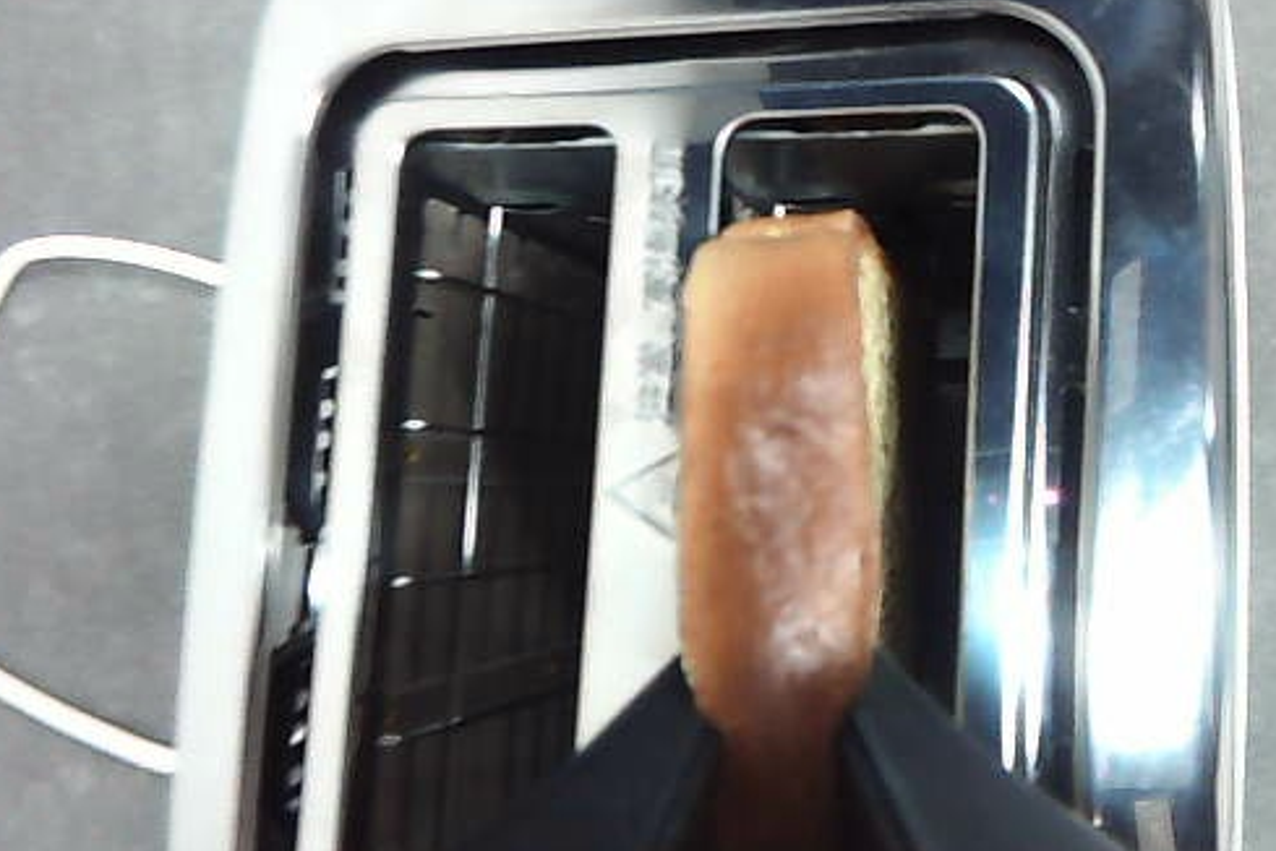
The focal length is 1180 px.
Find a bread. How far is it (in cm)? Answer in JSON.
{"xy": [786, 387], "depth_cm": 10.0}
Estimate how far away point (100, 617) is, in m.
0.419
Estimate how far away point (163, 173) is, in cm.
42.5
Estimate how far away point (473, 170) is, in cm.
19.9
